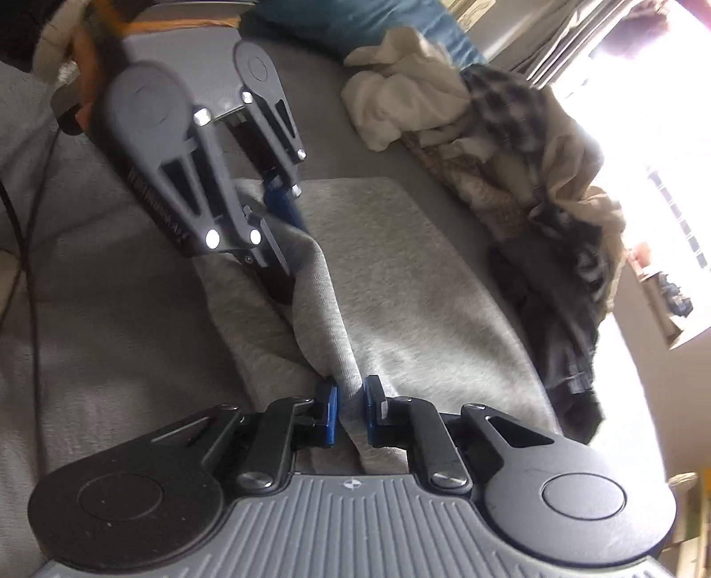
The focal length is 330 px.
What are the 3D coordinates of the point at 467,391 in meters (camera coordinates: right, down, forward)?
(0.084, 0.062, 0.224)

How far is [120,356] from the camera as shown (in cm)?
14.9

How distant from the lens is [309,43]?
48.1cm

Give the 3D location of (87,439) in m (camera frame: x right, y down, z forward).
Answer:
(-0.132, 0.067, 0.116)

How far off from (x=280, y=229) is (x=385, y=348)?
0.105 metres

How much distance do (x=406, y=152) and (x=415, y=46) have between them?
0.711ft

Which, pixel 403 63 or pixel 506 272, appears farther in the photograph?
pixel 403 63

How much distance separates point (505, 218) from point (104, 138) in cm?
48.1

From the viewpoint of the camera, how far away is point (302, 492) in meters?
0.053

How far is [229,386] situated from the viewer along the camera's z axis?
0.174m

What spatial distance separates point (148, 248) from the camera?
0.188 m

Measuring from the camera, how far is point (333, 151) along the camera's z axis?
0.347m

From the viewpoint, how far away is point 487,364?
245 mm

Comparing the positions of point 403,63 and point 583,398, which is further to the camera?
point 403,63

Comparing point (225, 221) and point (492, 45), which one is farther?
point (492, 45)

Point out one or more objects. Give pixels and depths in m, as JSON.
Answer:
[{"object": "bed", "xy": [111, 311], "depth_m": 0.158}]

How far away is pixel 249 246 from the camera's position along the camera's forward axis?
5.68 inches

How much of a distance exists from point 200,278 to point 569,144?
0.420 m
